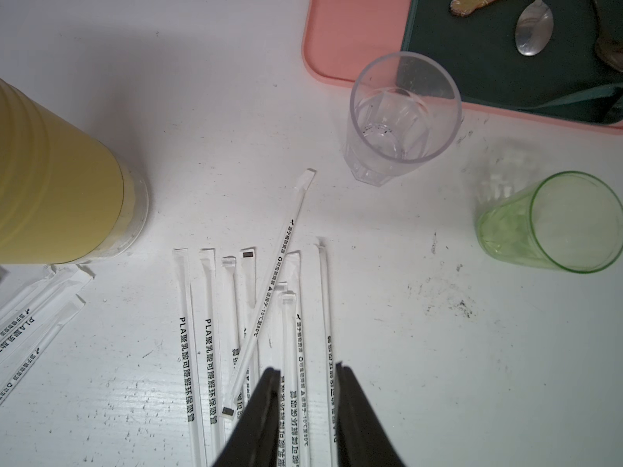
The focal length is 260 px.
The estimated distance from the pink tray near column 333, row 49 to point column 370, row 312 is 0.27 m.
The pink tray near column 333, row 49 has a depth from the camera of 0.30 m.
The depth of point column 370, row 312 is 0.27 m.
